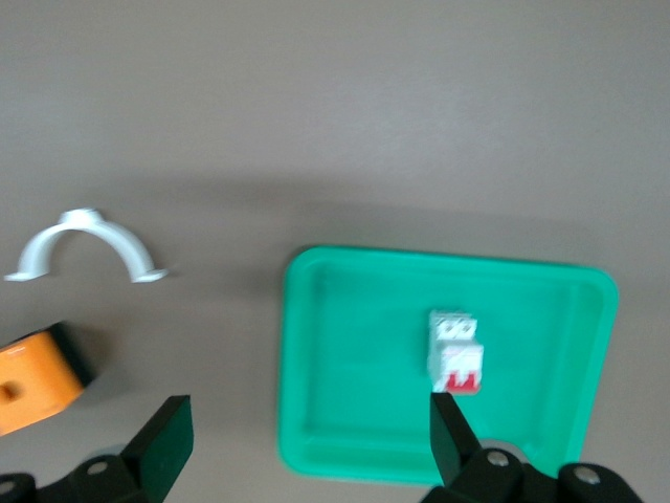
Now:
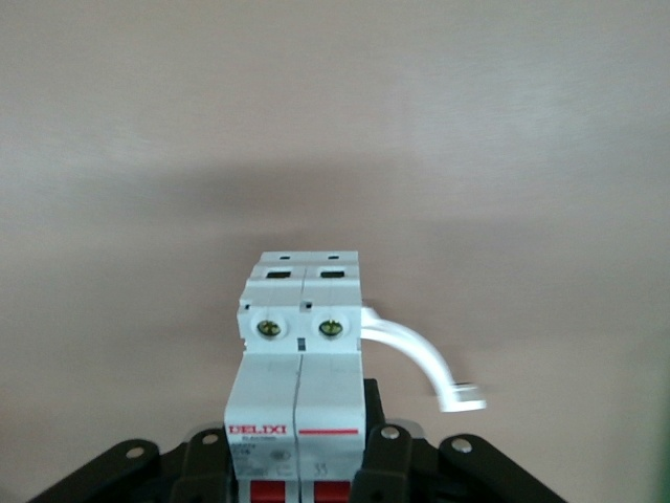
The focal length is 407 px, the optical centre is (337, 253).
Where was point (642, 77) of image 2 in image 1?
[247, 87]
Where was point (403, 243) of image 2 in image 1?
[118, 171]
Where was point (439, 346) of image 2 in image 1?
[142, 240]
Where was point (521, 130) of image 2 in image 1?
[183, 110]
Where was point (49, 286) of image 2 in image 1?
out of view
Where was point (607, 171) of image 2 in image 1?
[233, 140]
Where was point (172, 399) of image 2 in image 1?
out of view
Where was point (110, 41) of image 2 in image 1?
out of view
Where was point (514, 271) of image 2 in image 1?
[184, 196]
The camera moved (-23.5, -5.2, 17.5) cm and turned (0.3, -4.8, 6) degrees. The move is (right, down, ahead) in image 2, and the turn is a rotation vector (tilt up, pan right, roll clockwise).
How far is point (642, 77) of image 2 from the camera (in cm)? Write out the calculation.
Same point in image 1: (247, 87)
Lens distortion: small
With the camera's turn undone = (247, 87) rotated by (-0.3, 4.8, -6) degrees = (266, 101)
Disparity in x = 266 − 642 = -376 px
Pixels from centre = 266 − 337 = -71 px
Depth = (focal length × move right − pixels from centre × move ahead) ÷ disparity = (407 × (-23.5) − (-71) × 17.5) ÷ (-376) = (-9564.5 − (-1242.5)) ÷ (-376) = -8322 ÷ (-376) = 22.1 cm
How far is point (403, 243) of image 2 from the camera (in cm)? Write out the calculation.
Same point in image 1: (118, 171)
Lens distortion: small
With the camera's turn undone = (118, 171) rotated by (-0.3, 4.8, -6) degrees = (153, 197)
Disparity in x = 153 − 403 = -250 px
Pixels from centre = 153 − 337 = -184 px
Depth = (focal length × move right − pixels from centre × move ahead) ÷ disparity = (407 × (-23.5) − (-184) × 17.5) ÷ (-250) = (-9564.5 − (-3220)) ÷ (-250) = -6344.5 ÷ (-250) = 25.4 cm
